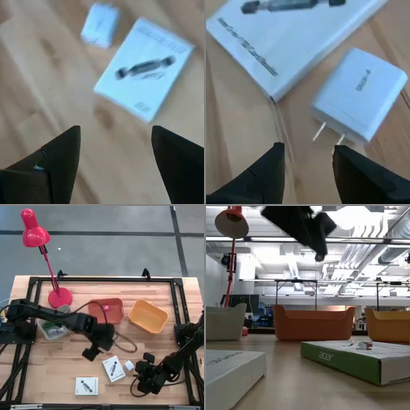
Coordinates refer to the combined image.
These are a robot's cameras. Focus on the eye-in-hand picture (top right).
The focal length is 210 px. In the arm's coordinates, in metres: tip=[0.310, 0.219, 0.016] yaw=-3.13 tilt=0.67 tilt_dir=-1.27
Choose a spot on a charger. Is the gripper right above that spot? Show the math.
Charger: at (360, 86)
Spot straight below the gripper: (317, 154)
Error right in the picture ~ 0.027 m
Error up in the picture ~ 0.035 m
Picture right, in the arm's axes = (cos(yaw), sin(yaw)) = (cos(-3.13), sin(-3.13)) = (-1.000, -0.012)
Picture up, in the arm's axes = (-sin(yaw), cos(yaw)) = (0.012, -1.000)
Move = error right * picture right + error up * picture up = 0.027 * (-1.000, -0.012) + 0.035 * (0.012, -1.000) = (-0.027, -0.035) m
New position = tip + move = (0.310, 0.219) + (-0.027, -0.035) = (0.283, 0.184) m
Distance to move = sqrt((-0.027)**2 + (-0.035)**2) = 0.044 m
Lined up (within 0.02 m)? 0.044 >= 0.02, so no
